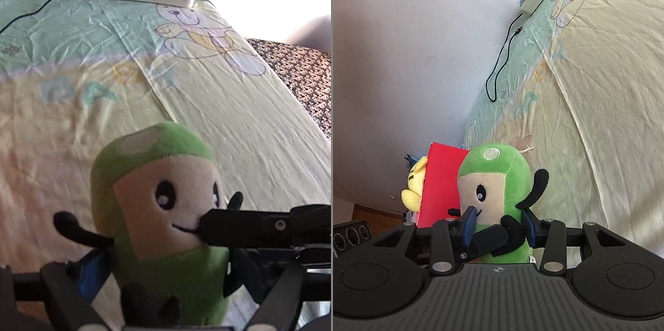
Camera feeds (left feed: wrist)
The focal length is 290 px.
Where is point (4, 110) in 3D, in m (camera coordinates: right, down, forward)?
(-0.166, -0.058, 0.260)

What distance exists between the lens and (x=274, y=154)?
0.298 meters

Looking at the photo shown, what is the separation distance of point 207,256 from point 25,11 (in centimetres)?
46.7

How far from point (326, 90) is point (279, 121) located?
1.567 feet

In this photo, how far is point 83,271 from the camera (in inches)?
4.14

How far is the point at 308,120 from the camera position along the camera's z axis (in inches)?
13.88

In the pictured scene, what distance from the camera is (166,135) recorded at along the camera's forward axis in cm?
13.2

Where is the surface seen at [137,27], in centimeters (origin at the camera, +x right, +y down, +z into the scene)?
(-4.4, -21.0, 40.1)

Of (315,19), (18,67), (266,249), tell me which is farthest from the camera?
(315,19)

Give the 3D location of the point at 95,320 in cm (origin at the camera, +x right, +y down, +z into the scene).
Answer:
(-1.8, 3.9, 6.3)

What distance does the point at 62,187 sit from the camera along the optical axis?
225 mm

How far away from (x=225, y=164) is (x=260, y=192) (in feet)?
0.142

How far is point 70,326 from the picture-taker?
60 millimetres

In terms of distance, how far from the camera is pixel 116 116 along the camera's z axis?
0.284 m

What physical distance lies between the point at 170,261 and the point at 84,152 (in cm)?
15.8

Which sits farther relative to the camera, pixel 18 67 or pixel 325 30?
pixel 325 30

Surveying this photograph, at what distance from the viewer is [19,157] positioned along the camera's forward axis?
23.2cm

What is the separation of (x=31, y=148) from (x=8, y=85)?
103 mm

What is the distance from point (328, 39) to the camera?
905 millimetres

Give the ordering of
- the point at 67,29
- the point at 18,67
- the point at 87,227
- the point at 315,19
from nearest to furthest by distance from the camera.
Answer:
1. the point at 87,227
2. the point at 18,67
3. the point at 67,29
4. the point at 315,19

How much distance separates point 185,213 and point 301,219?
0.162 ft

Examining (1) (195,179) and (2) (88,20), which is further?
(2) (88,20)

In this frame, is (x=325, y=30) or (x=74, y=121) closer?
(x=74, y=121)
